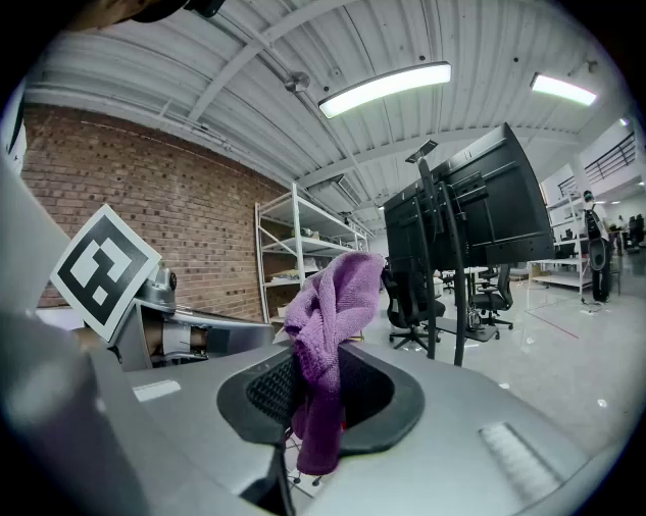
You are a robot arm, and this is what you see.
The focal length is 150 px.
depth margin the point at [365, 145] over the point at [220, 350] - 1.92 m.
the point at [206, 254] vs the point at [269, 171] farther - The point at [269, 171].
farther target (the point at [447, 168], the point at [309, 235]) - The point at [309, 235].
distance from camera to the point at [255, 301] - 1.61 m.
